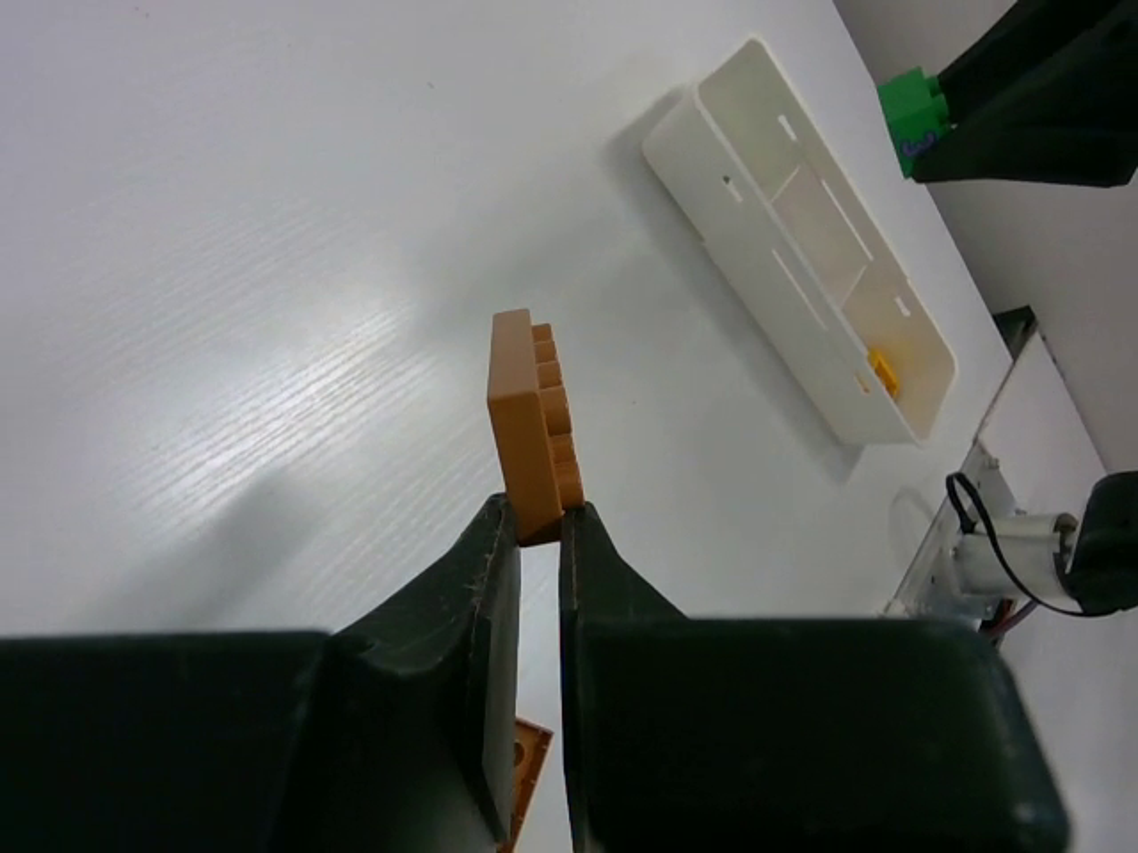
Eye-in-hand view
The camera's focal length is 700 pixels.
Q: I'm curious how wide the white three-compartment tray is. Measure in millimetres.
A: To fit around the white three-compartment tray, the fingers should spread 110 mm.
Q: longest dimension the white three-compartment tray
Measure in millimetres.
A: The actual length of the white three-compartment tray is close to 290 mm.
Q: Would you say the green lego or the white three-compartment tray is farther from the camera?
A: As for the green lego and the white three-compartment tray, the farther away is the white three-compartment tray.
